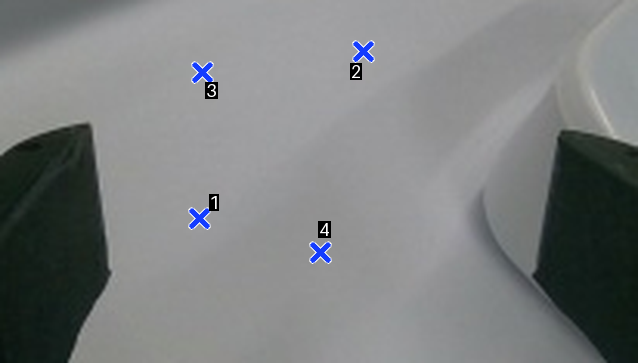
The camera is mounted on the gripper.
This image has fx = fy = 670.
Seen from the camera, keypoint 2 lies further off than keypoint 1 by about 5.1 centimeters.
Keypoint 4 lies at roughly 18.5 centimeters from the camera.
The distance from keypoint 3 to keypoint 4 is 6.9 centimeters.
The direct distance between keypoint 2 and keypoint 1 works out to 8.9 centimeters.
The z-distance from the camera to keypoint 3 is 20.9 centimeters.
